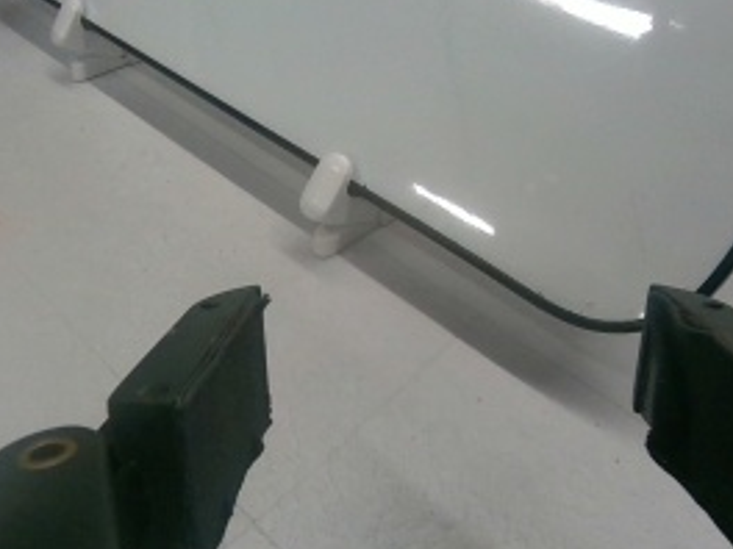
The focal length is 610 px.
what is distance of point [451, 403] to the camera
Somewhere near 17.3 centimeters.
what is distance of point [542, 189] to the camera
Somewhere near 16.5 centimeters.
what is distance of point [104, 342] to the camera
Somewhere near 18.9 centimeters.
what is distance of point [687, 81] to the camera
Somewhere near 14.5 centimeters.
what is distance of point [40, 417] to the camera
Somewhere near 17.0 centimeters.
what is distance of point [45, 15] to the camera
Somewhere near 33.8 centimeters.
